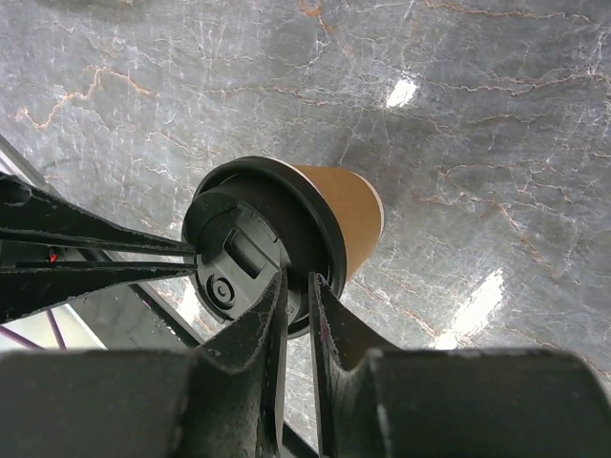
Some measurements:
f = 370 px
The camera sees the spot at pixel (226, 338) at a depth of 8.5 cm.
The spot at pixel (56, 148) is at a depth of 42.7 cm.
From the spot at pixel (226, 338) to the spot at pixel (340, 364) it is 3.2 cm.
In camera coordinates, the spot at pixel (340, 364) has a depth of 6.4 cm.
